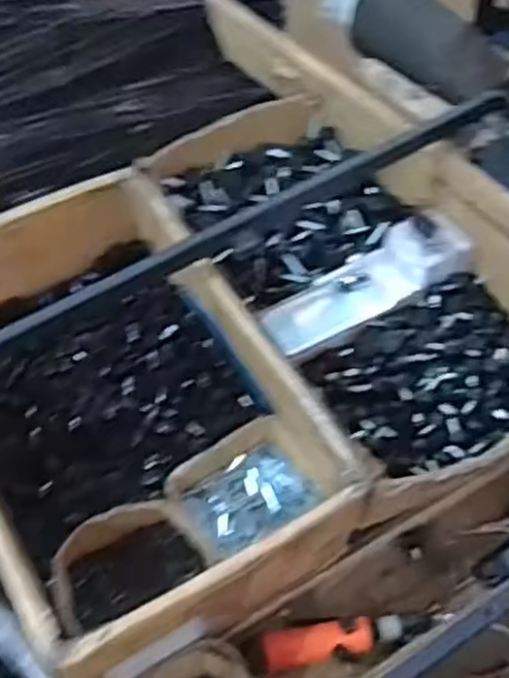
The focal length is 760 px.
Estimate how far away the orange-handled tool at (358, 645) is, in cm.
83.7
